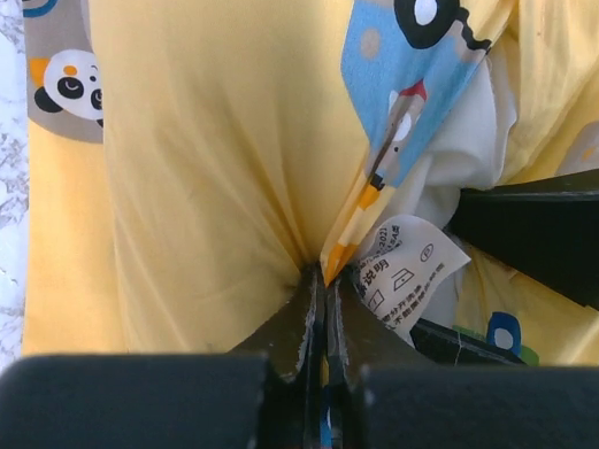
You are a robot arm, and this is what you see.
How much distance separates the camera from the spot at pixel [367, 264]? 123 millimetres
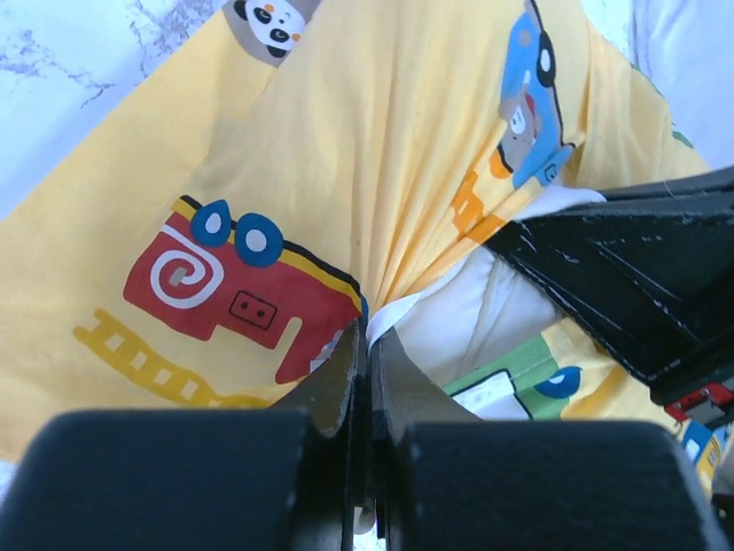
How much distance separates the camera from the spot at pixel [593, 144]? 187 millimetres
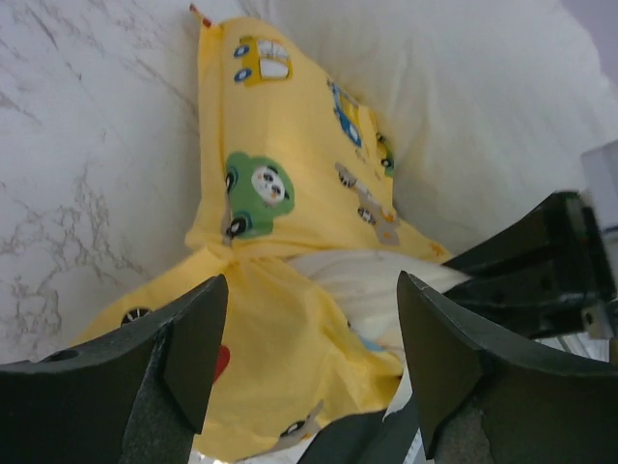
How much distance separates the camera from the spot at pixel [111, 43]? 406 millimetres
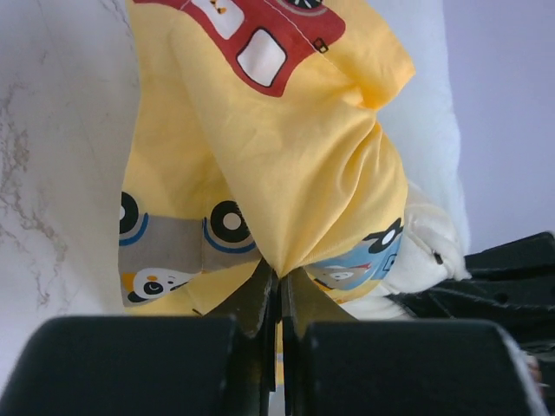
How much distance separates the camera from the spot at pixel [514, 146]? 642 millimetres
